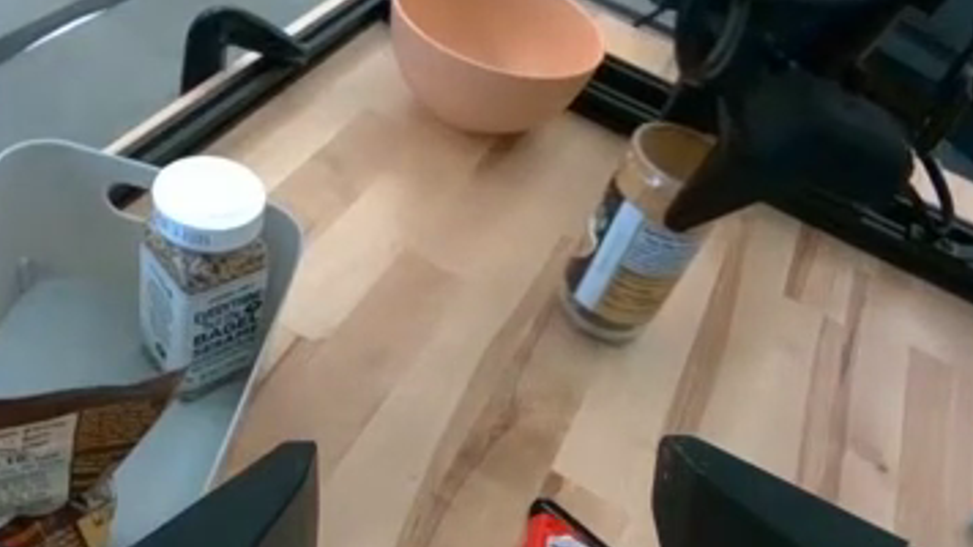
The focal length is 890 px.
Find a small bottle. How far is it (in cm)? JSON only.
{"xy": [206, 266], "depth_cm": 35.6}
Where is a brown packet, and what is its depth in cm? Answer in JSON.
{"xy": [34, 463], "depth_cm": 28.3}
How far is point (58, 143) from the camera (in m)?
0.395
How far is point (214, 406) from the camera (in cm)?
41.8
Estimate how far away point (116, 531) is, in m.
0.366
